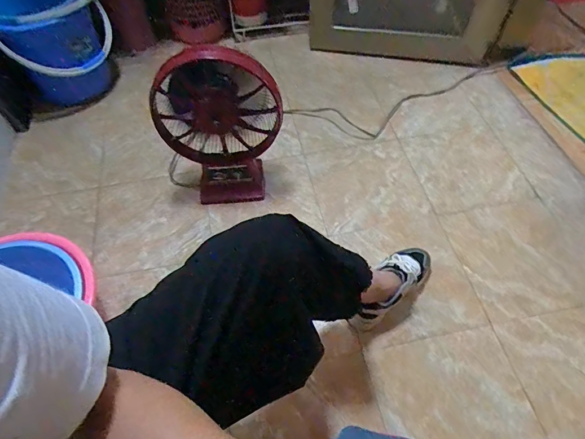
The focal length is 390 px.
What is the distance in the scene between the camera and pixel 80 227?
3.459ft

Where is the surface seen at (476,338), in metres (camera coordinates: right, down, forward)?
(0.400, 0.260, 0.841)

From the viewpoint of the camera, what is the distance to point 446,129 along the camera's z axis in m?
1.141

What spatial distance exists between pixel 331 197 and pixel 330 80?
56.2cm

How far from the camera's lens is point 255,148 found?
3.332ft

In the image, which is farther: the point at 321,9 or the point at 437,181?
the point at 321,9

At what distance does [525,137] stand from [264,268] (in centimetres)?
102.6

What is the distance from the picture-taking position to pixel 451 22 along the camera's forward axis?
1329mm

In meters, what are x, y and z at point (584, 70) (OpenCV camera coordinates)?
(0.952, -0.487, 1.261)

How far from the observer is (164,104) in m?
0.871

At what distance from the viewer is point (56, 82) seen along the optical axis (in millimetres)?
1251

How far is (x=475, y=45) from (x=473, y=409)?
115.5cm

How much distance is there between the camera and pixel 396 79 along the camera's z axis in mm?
1247

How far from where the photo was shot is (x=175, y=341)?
0.503m

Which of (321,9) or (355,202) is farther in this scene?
(321,9)

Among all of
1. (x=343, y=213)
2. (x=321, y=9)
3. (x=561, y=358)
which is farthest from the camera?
(x=321, y=9)

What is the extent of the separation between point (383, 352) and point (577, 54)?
119.9 cm

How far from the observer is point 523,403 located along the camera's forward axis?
76.5 cm

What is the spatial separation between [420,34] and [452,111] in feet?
1.306

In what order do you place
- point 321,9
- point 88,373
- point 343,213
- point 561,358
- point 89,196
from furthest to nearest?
point 321,9 → point 89,196 → point 343,213 → point 561,358 → point 88,373

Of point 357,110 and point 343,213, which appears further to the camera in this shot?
point 357,110

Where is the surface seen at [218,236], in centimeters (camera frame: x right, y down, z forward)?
(-10.3, 2.4, 53.7)

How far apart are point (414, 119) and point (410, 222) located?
0.378 metres
